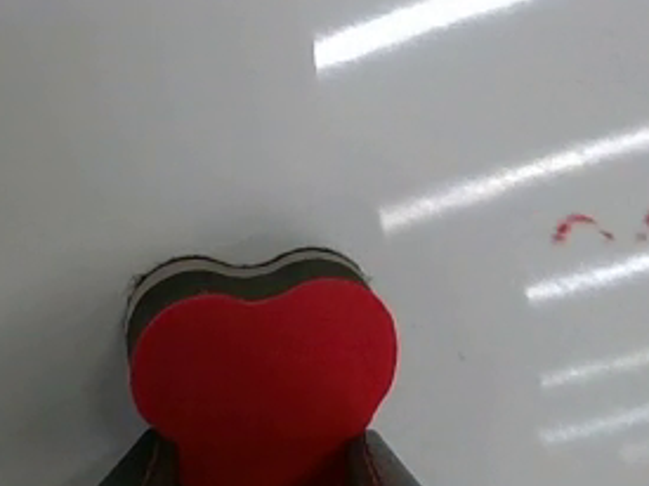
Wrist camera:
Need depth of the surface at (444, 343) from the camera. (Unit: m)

0.153 m

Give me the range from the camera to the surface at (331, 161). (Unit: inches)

5.5 in

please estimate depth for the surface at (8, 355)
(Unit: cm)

14.2 cm

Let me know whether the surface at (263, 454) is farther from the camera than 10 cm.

yes

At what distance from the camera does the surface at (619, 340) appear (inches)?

6.2 in

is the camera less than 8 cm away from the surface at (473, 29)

no

